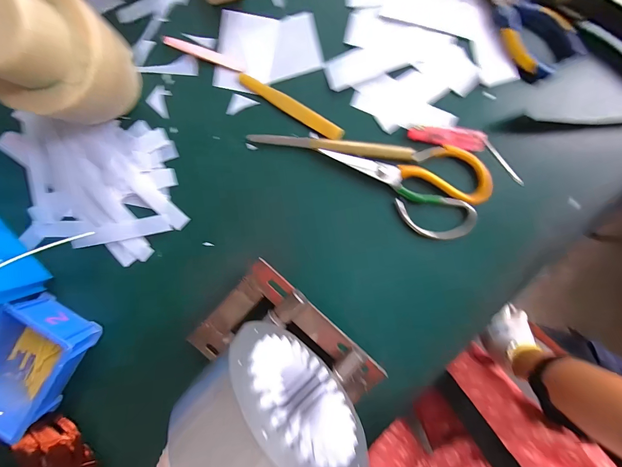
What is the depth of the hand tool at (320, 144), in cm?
33.3
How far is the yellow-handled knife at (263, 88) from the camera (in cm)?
33.0
